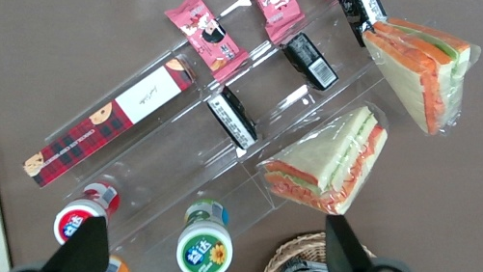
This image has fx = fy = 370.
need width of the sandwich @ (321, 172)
roughly 3.4 inches
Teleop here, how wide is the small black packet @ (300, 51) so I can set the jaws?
Approximately 1.3 inches.
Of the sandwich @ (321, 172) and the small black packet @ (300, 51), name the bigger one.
The sandwich is bigger.
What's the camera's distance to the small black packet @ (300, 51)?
Roughly 17.3 inches from the viewpoint.
